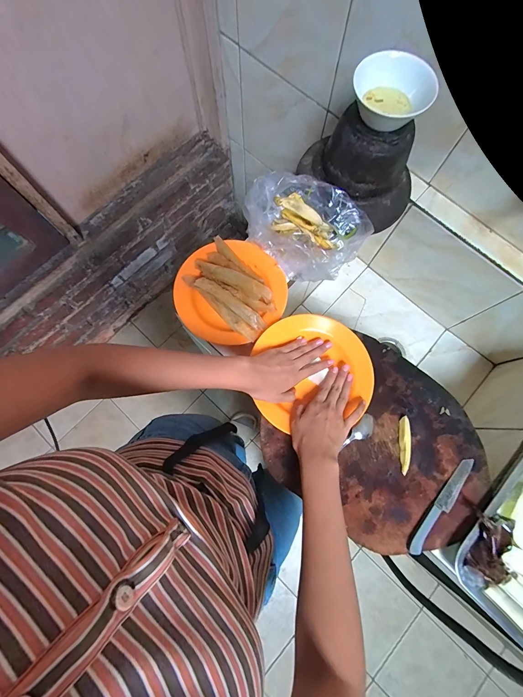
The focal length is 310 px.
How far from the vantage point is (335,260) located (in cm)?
57.9

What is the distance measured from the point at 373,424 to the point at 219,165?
1077 millimetres

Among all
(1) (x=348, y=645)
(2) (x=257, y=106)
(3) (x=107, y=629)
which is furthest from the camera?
(2) (x=257, y=106)

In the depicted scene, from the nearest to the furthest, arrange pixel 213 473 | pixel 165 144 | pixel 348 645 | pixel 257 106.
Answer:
pixel 348 645 → pixel 213 473 → pixel 257 106 → pixel 165 144

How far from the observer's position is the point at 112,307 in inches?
48.42

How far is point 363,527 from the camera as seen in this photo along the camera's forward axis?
502 millimetres

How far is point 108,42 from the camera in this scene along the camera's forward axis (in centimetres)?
74.8

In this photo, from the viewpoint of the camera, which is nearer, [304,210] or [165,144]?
[304,210]

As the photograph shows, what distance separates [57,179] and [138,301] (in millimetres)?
563

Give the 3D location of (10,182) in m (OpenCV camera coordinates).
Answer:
(-0.567, -0.374, 0.689)

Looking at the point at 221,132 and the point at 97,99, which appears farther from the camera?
the point at 221,132

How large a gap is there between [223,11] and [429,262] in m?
0.803

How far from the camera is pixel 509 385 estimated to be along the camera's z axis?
0.732 metres

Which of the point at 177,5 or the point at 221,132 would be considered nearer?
the point at 177,5

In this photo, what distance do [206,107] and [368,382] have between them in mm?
1030

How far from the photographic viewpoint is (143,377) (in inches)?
14.82

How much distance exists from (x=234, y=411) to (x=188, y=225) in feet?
2.617

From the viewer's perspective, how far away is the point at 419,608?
44.28 inches

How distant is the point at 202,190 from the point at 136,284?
45.4cm

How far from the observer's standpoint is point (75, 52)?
2.285ft

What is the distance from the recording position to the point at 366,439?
0.533 m

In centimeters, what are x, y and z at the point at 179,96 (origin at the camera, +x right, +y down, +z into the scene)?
(-25.6, -78.8, 95.5)

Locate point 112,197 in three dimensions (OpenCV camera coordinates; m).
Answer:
(-0.477, -0.481, 0.974)
